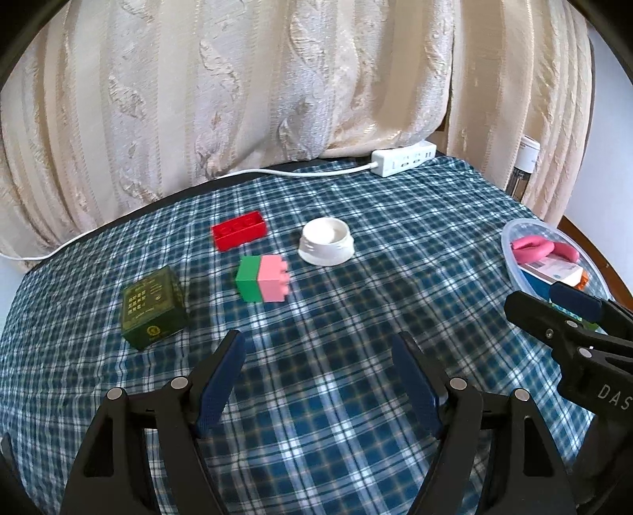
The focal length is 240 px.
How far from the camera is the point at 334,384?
0.167 metres

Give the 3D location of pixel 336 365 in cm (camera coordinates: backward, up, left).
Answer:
(-17.7, -7.4, -1.5)

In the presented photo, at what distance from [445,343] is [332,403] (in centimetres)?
10.8

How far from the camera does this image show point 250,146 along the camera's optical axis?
384mm

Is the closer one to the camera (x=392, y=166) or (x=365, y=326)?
(x=365, y=326)

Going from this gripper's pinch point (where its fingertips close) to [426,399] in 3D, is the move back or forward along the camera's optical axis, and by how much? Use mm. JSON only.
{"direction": "back", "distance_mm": 61}

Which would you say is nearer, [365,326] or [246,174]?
[365,326]

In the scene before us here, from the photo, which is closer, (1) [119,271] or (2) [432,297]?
(2) [432,297]

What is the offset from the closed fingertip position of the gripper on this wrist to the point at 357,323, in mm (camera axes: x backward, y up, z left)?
(-71, -12, -34)

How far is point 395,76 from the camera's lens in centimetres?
34.1

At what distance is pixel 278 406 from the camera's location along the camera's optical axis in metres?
0.154

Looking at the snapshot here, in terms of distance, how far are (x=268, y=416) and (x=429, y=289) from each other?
7.31 inches

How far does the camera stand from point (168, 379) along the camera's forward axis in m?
0.163

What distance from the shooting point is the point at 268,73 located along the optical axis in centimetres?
28.0

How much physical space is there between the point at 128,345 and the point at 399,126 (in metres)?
0.510

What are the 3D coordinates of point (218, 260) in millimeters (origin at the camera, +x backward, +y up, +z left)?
(-269, 9, 115)

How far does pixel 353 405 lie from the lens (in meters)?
0.155

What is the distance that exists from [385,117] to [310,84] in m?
0.175

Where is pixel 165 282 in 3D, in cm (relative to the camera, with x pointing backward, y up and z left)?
(-20.1, -1.3, 14.5)

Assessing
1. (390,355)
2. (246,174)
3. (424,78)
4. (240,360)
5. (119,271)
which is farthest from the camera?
(246,174)

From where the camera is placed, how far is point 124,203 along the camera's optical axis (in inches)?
14.32

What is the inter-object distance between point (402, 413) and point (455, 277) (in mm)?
156

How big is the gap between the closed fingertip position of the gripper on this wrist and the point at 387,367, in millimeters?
82

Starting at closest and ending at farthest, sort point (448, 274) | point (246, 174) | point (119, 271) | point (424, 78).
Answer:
point (448, 274) → point (119, 271) → point (424, 78) → point (246, 174)

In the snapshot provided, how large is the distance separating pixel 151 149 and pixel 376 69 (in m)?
0.456

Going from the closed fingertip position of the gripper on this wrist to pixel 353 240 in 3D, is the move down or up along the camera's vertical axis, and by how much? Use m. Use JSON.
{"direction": "up", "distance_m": 0.067}

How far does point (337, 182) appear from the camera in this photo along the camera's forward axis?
39.0cm
